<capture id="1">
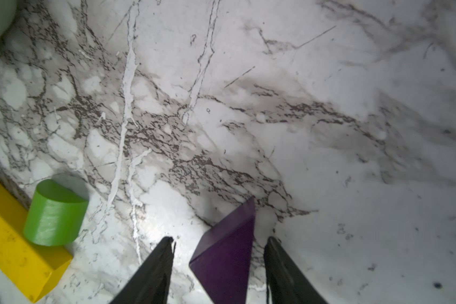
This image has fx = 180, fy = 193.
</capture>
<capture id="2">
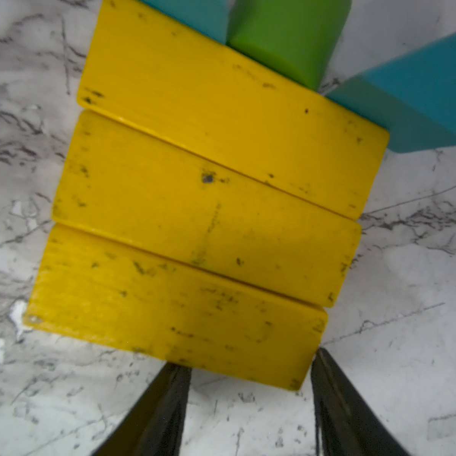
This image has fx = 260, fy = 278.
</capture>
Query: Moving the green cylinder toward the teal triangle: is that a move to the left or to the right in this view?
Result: right
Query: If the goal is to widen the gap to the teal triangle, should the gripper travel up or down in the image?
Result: down
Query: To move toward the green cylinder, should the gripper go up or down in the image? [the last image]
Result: up
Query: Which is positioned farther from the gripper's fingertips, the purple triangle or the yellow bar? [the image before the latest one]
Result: the yellow bar
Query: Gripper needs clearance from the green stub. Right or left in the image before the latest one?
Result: right
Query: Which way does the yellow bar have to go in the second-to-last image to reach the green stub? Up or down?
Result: up
